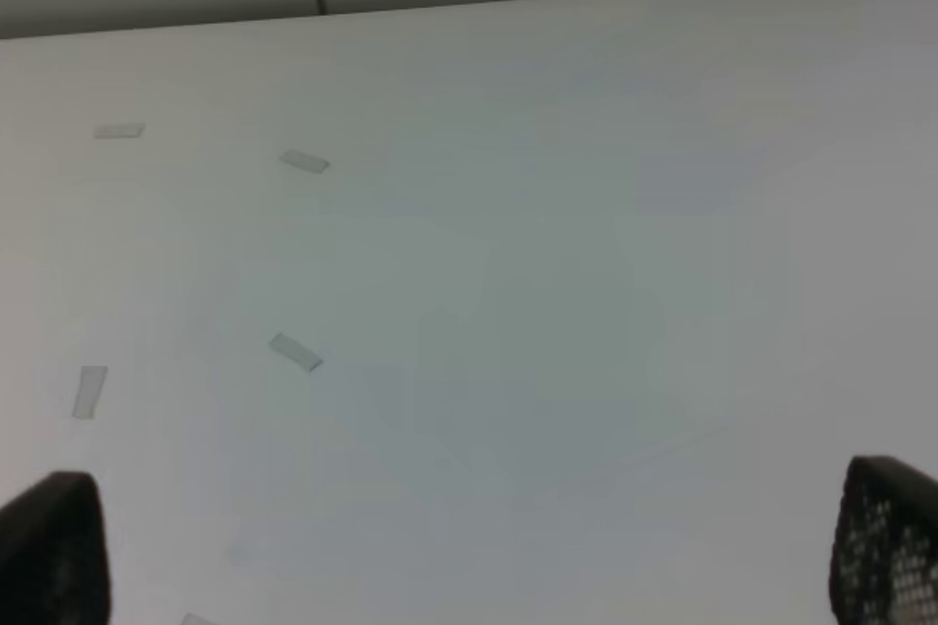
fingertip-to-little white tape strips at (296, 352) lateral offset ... 7 centimetres to the left
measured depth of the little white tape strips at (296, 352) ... 44 centimetres
